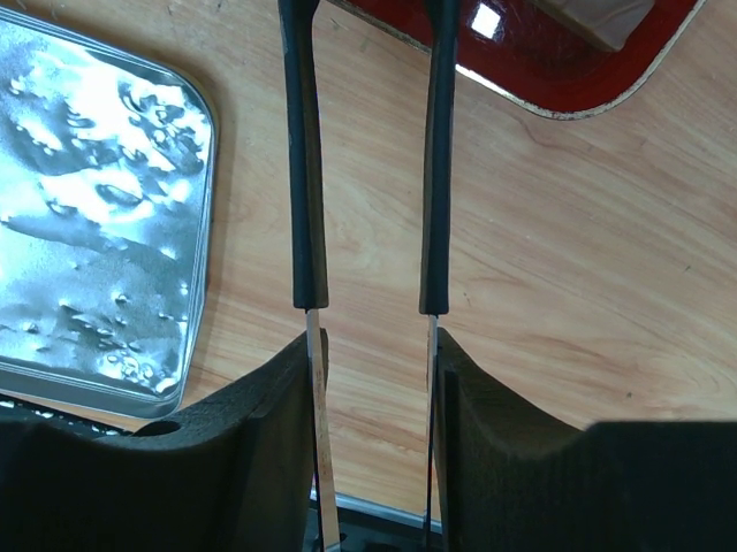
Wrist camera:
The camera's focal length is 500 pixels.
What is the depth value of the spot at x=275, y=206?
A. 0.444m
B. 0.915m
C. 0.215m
C.
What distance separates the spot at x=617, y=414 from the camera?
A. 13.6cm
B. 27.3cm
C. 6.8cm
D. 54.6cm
B.
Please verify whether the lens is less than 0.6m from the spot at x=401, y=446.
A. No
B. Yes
B.
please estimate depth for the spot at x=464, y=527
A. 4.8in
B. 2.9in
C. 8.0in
B.
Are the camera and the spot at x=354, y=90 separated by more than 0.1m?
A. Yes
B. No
A.
